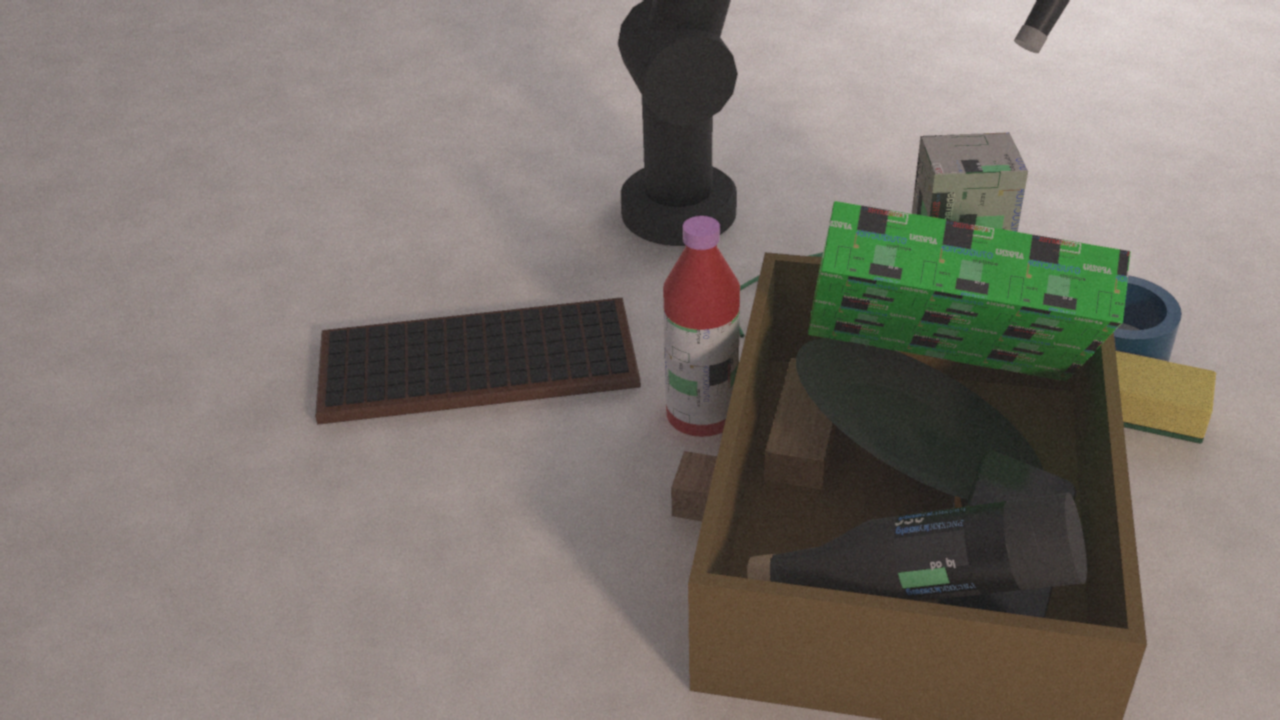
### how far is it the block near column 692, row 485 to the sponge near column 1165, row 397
1.4 feet

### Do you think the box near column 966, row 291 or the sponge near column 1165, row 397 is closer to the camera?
the box

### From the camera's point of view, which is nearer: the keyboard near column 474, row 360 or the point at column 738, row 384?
the point at column 738, row 384

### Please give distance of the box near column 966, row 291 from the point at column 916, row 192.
0.9 feet

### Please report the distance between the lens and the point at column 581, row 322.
4.3 feet

